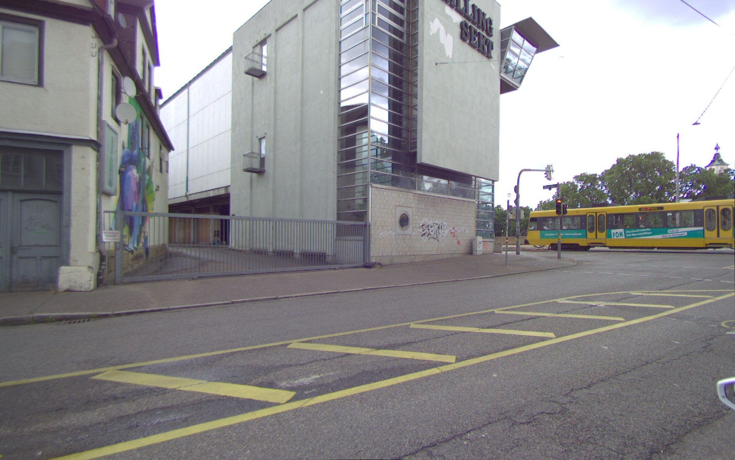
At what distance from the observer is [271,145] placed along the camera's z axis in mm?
23359

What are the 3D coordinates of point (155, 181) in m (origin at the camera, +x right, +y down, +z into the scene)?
(-11.51, -2.62, 20.19)

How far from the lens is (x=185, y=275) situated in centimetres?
1216

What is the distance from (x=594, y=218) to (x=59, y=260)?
33.3 m

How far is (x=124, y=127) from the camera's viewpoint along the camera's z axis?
13412 millimetres

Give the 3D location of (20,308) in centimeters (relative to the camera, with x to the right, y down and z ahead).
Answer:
(-654, 136, 705)

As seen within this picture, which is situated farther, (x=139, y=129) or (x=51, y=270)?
(x=139, y=129)

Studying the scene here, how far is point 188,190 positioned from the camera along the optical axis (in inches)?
1491

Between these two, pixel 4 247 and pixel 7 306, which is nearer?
pixel 7 306

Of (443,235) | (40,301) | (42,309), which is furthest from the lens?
(443,235)

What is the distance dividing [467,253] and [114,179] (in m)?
16.9

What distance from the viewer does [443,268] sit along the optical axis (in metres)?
15.5

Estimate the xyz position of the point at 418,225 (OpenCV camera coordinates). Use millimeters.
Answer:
(2611, -397, 20303)

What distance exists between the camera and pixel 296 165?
839 inches

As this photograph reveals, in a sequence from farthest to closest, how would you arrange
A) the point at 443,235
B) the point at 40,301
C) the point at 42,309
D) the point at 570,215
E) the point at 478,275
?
the point at 570,215, the point at 443,235, the point at 478,275, the point at 40,301, the point at 42,309

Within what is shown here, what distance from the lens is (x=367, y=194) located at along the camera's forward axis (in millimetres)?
17638

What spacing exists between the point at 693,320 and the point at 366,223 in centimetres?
1247

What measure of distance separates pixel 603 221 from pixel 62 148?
33.5 meters

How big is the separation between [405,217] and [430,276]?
22.6 ft

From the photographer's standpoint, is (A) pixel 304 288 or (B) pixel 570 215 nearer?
(A) pixel 304 288

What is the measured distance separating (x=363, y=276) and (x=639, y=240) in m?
25.5

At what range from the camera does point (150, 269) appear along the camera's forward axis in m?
13.5

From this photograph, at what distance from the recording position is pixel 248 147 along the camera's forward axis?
25531 millimetres
